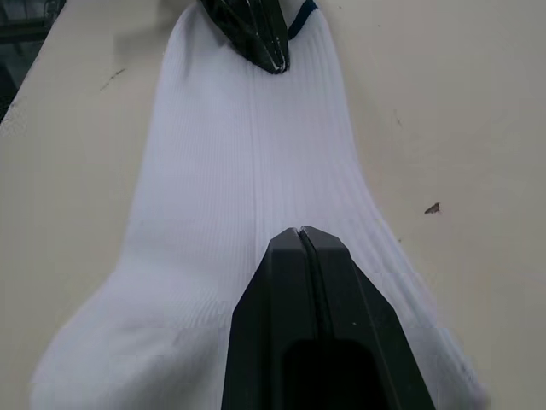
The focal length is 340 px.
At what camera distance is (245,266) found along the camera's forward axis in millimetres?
92

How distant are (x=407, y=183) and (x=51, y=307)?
11.6 centimetres

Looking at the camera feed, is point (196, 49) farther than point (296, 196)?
Yes

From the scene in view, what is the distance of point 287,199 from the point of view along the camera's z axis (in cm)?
10.8

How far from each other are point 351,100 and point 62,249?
0.120 meters

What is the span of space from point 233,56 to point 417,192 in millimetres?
99

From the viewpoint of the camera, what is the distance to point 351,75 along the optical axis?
147 millimetres

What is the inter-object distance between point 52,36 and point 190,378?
208 mm

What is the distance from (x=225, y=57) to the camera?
151 mm

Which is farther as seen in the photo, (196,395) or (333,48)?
(333,48)

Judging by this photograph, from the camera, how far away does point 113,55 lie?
0.173 m

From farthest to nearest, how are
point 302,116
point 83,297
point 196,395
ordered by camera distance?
point 302,116
point 83,297
point 196,395

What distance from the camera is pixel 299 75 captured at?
0.142 m

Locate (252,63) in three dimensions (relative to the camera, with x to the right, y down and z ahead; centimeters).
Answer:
(-0.8, -6.2, 14.7)

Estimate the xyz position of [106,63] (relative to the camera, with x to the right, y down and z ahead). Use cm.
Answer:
(-8.5, -7.2, 16.9)

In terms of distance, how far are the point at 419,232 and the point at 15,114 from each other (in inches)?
6.92

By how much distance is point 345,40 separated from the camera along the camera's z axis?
16.2 cm

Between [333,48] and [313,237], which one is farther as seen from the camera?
[333,48]

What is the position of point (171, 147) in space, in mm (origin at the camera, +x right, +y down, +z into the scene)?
(-38, -21, 124)

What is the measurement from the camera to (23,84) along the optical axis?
16.3 centimetres

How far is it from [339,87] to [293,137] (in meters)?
0.034

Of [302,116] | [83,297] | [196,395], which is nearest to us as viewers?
[196,395]

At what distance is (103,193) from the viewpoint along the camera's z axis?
118 millimetres
